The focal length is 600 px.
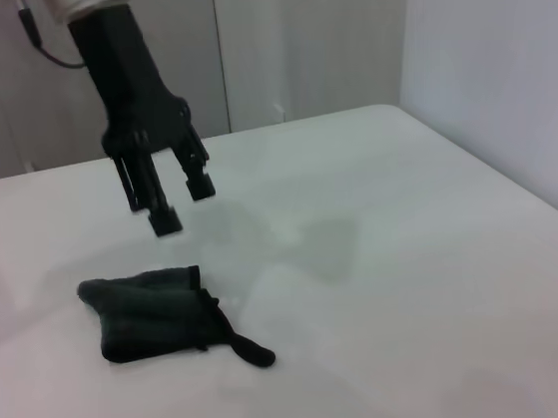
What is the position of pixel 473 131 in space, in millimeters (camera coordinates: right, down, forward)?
(220, -88, 689)

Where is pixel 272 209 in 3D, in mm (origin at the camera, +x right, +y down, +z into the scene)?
(-7, 1, 609)

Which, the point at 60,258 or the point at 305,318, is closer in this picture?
the point at 305,318

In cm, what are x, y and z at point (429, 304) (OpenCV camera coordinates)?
(11.9, 7.6, 47.7)

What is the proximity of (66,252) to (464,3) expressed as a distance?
1.588 feet

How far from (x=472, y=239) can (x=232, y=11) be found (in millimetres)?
1247

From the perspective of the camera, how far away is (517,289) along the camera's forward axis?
48.8 centimetres

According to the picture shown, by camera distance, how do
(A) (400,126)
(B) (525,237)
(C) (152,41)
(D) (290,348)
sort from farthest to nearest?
1. (C) (152,41)
2. (A) (400,126)
3. (B) (525,237)
4. (D) (290,348)

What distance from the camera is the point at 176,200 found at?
63.5 cm

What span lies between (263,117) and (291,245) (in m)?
1.122

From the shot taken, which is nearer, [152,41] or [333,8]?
[333,8]

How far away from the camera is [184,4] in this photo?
160.9 centimetres

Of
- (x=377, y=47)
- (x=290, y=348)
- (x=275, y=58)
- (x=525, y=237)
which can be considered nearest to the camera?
(x=290, y=348)

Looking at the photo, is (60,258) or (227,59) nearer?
(60,258)

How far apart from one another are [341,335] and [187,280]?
132mm

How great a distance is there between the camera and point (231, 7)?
64.01 inches

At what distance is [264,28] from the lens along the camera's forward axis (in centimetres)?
147.2

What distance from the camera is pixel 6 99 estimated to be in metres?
1.602

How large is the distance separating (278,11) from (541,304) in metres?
1.064

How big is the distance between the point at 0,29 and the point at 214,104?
0.585 m

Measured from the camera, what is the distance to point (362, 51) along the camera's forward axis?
3.592ft

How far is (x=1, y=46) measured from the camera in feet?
5.006

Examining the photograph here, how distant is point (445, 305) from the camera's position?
47.5 cm
